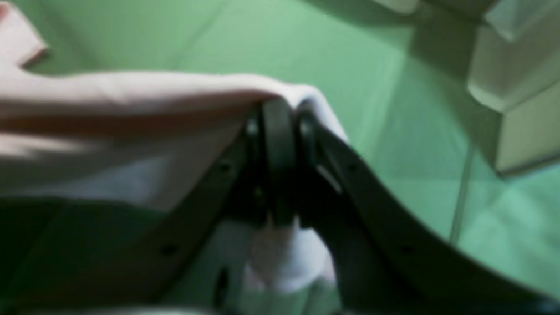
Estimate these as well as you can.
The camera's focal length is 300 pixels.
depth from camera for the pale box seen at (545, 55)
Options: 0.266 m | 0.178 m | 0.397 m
0.397 m
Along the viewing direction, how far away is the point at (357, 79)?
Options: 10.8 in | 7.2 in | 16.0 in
16.0 in
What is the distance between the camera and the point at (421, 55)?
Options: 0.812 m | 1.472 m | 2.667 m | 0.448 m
0.448 m
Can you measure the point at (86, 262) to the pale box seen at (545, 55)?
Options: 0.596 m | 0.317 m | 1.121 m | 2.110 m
0.596 m
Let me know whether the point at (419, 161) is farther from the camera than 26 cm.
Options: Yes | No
Yes
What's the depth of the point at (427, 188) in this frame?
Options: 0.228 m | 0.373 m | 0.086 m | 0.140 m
0.373 m
